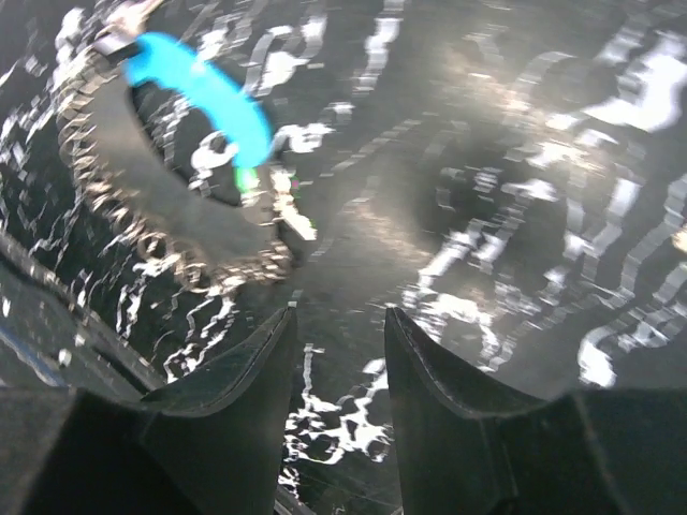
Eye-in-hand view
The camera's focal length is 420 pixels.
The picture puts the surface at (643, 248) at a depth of 20.7 centimeters.
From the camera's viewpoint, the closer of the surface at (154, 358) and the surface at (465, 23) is the surface at (465, 23).
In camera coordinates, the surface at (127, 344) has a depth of 34.7 centimeters.
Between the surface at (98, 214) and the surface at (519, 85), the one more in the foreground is the surface at (519, 85).
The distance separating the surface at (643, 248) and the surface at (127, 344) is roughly 36.6 centimeters.
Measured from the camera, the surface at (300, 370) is 29.6 centimeters away.
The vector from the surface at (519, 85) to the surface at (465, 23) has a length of 4.1 centimeters.
